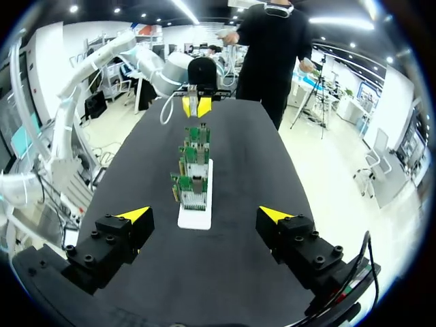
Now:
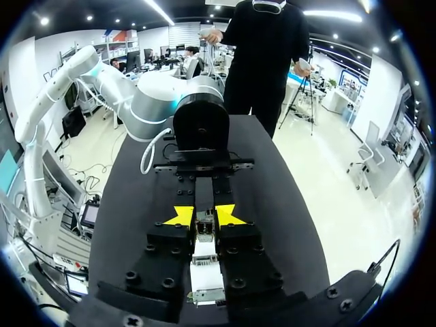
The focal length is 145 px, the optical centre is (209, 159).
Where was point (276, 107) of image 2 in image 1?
[281, 99]
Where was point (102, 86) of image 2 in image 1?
[139, 61]
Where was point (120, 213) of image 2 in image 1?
[137, 153]
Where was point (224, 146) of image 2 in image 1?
[215, 84]
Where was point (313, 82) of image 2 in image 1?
[327, 88]
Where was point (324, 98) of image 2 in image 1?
[338, 106]
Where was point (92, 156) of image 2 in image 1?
[111, 135]
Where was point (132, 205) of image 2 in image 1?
[148, 148]
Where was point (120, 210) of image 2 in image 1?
[137, 151]
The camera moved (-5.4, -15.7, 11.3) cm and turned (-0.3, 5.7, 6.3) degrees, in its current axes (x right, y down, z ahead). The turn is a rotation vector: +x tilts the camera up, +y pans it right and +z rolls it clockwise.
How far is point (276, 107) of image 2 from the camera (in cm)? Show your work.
In image 1: (281, 99)
Lens distortion: too large to triangulate
Depth by eye ≈ 85.5 cm
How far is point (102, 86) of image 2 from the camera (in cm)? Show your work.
In image 1: (139, 61)
Lens distortion: too large to triangulate
Depth by eye ≈ 30.0 cm
